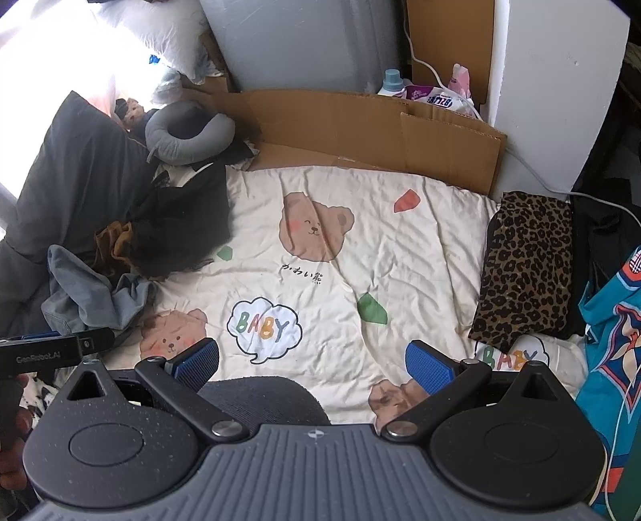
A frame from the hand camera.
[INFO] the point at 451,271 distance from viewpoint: 58.9cm
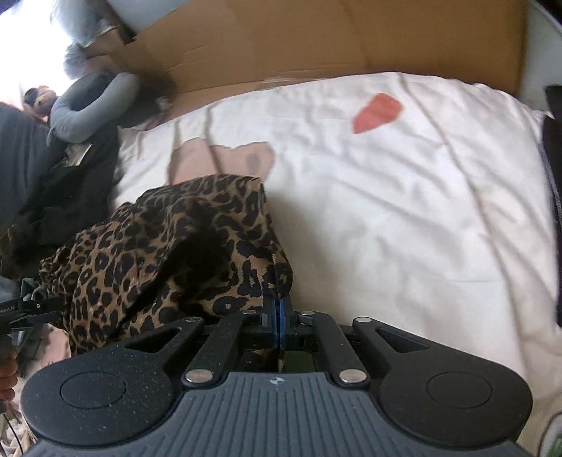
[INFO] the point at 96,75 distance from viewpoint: 49.4cm
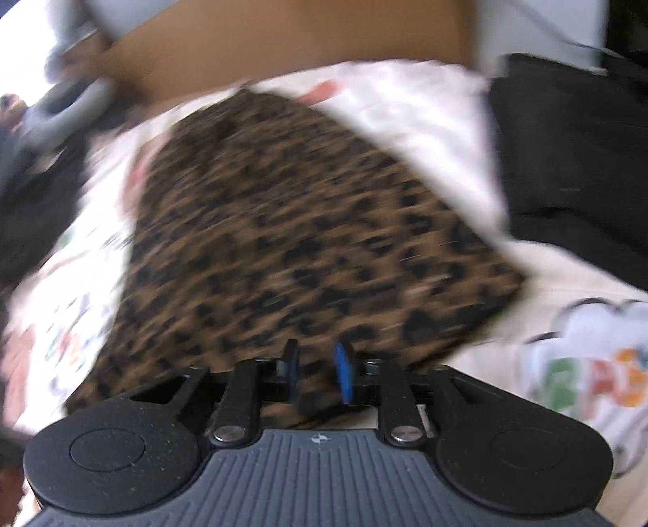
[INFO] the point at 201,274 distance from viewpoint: 22.6cm
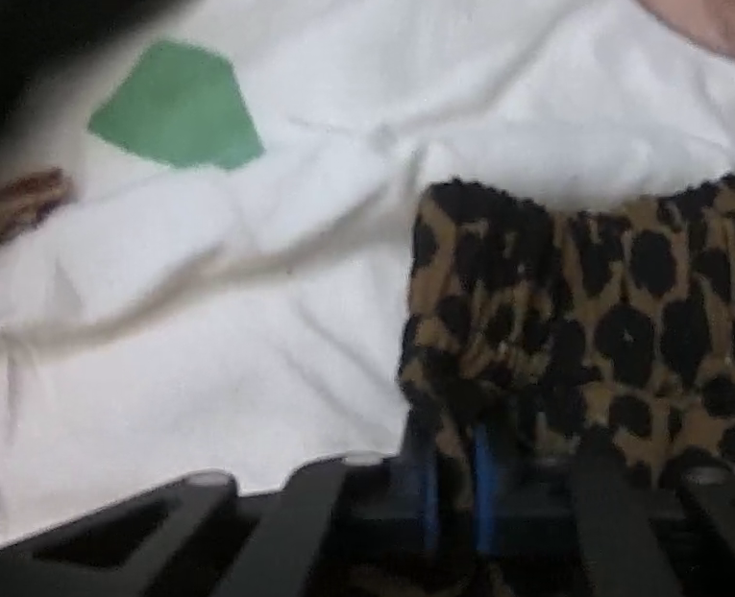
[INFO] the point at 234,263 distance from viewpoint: 17.6cm
